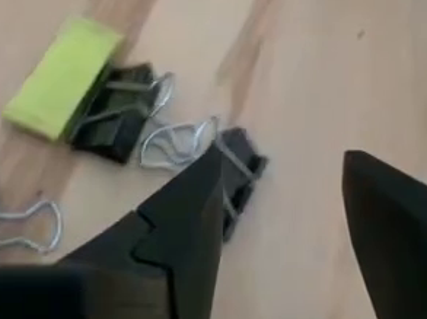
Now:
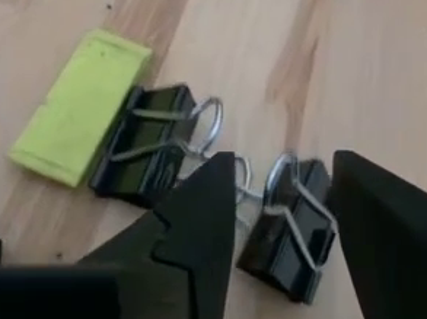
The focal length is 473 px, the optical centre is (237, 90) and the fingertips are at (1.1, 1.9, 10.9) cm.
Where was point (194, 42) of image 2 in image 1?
[161, 31]
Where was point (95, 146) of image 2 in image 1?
[73, 110]
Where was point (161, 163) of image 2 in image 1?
[126, 123]
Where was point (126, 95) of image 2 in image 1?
[100, 71]
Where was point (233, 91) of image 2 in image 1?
[190, 70]
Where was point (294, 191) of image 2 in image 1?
[218, 151]
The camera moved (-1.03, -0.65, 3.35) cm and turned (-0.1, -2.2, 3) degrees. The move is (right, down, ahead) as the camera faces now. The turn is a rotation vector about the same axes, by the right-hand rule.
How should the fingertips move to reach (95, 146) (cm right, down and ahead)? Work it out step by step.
Match in image 1: (73, 110)
Lens distortion: small
Without the rotation = (73, 110) rotated by (0.1, 2.2, -3) degrees = (94, 117)
Disparity in y = 117 - 146 = -29 px
Pixels from centre = 117 - 90 = 27 px
Depth = (focal length * move down - pixels from centre * move ahead) / disparity = (473 * (-0.65) - 27 * 3.35) / (-29) = (-307.45 - 90.45) / (-29) = -397.9 / (-29) = 13.7 cm
Right of the camera = (x - centre x) * depth / focal length = (95 - 237) * 13.7 / 473 = -4.1 cm
Down from the camera = (y - centre y) * depth / focal length = (146 - 90) * 13.7 / 473 = 1.6 cm
From the fingertips = (right, down, depth) - fingertips = (-4.1, 1.6, 13.7) - (1.1, 1.9, 10.9) = (-5.2, -0.3, 2.8) cm
Is that point where the fingertips would close? no
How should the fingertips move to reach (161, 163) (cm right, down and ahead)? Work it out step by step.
Match in image 1: (126, 123)
Lens distortion: small
Without the rotation = (126, 123) rotated by (0.1, 2.2, -3) degrees = (147, 127)
Disparity in y = 127 - 163 = -36 px
Pixels from centre = 127 - 90 = 37 px
Depth = (focal length * move down - pixels from centre * move ahead) / disparity = (473 * (-0.65) - 37 * 3.35) / (-36) = (-307.45 - 123.95) / (-36) = -431.4 / (-36) = 12.0 cm
Right of the camera = (x - centre x) * depth / focal length = (161 - 237) * 12.0 / 473 = -1.9 cm
Down from the camera = (y - centre y) * depth / focal length = (163 - 90) * 12.0 / 473 = 1.9 cm
From the fingertips = (right, down, depth) - fingertips = (-1.9, 1.9, 12.0) - (1.1, 1.9, 10.9) = (-3.0, 0.0, 1.1) cm
Is that point where the fingertips would close? maybe
